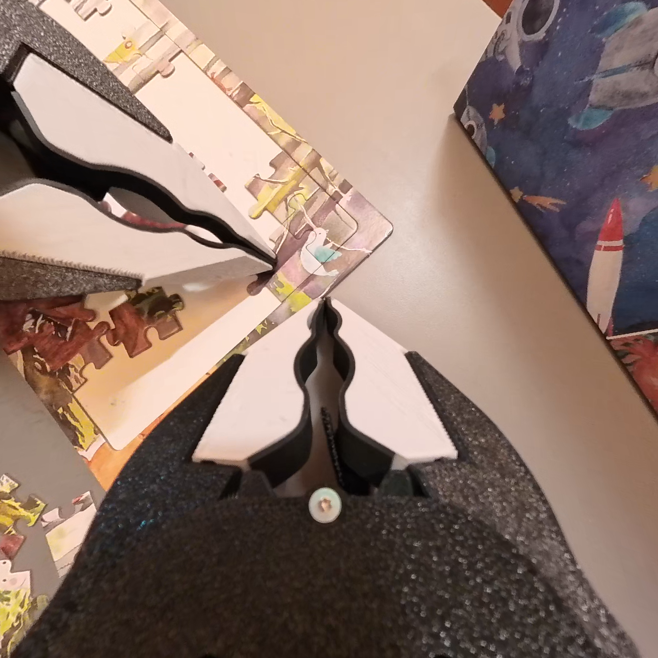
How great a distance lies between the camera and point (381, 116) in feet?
0.54

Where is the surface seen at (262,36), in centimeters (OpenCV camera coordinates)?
(-4.2, -18.6, 17.6)

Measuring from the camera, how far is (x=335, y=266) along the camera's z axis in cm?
15.7

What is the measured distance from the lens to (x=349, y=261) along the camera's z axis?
0.16 metres

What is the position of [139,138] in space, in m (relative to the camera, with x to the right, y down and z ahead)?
(-0.070, -0.071, 0.102)

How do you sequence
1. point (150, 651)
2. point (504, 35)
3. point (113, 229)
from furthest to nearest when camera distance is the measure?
point (504, 35) > point (113, 229) > point (150, 651)

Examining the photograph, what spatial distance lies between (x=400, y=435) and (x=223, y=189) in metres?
0.17

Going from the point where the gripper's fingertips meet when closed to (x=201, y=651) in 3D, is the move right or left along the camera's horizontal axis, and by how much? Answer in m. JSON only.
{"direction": "left", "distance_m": 0.016}

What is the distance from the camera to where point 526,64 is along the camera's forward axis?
120mm

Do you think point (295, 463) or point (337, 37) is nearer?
point (295, 463)

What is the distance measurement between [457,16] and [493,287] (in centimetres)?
16.9

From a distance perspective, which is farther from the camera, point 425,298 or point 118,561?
point 425,298

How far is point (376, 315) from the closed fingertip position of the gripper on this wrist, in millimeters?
28

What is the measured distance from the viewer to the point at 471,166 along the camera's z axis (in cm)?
15.8

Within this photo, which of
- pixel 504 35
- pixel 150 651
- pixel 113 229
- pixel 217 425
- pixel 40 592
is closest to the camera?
pixel 150 651

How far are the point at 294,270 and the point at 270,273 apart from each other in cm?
1.4

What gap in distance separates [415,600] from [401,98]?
0.719 feet

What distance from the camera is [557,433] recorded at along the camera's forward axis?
5.48 inches

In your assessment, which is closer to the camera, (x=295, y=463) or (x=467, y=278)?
(x=295, y=463)

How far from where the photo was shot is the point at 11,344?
0.17m

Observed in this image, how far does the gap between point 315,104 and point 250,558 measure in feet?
0.70

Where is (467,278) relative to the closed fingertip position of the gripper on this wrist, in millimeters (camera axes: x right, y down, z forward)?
(77, -13, -1)

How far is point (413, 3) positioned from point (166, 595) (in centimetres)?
28.4

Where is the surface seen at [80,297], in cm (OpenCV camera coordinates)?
(-14.8, -1.9, 16.5)

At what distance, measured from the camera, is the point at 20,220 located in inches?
3.28

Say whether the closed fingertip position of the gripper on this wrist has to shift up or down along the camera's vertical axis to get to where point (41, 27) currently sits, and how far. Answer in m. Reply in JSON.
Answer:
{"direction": "up", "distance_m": 0.077}

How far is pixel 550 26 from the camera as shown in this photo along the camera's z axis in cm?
10.8
